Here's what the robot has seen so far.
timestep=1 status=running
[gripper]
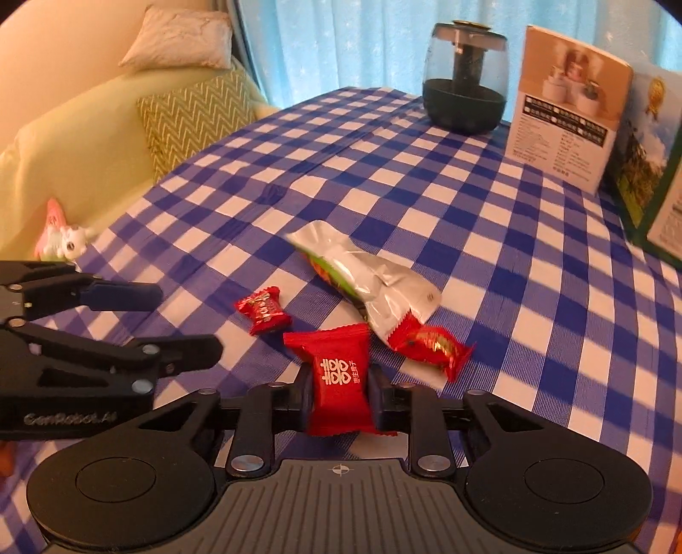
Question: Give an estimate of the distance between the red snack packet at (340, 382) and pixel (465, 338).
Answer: Approximately 0.095 metres

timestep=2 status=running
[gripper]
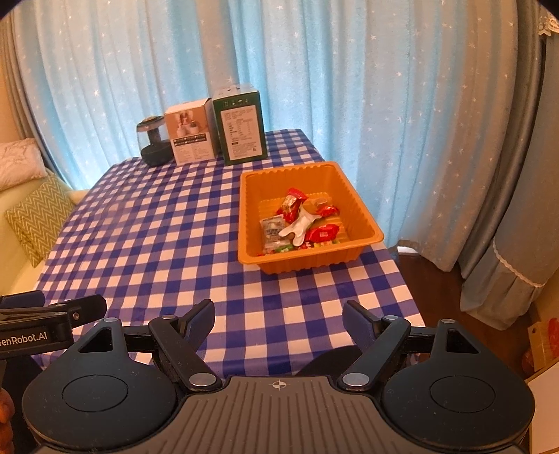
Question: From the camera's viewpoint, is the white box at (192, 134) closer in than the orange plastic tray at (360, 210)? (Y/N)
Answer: N

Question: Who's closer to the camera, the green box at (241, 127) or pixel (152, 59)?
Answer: The green box at (241, 127)

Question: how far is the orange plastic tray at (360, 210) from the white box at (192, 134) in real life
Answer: Approximately 0.575 metres

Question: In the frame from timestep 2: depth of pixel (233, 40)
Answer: Approximately 0.715 metres

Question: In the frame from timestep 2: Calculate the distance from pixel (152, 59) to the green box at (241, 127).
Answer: Approximately 0.620 metres

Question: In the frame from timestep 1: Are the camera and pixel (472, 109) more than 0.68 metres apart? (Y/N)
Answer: N

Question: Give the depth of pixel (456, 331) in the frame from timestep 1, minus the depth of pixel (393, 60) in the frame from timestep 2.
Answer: -0.508 metres

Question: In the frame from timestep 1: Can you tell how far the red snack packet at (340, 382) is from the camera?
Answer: Approximately 0.129 metres

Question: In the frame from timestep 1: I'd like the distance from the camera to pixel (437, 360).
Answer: Approximately 0.163 metres

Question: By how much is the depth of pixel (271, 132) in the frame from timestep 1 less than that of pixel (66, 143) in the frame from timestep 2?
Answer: 0.715 metres

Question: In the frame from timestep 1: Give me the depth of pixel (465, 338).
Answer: Approximately 0.185 metres

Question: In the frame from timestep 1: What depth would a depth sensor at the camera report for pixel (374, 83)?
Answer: Approximately 0.767 metres

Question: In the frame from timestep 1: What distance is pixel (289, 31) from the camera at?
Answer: Approximately 0.832 metres

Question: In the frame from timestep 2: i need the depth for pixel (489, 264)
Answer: Approximately 0.929 metres

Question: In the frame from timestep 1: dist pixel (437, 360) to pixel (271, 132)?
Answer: Approximately 0.382 metres

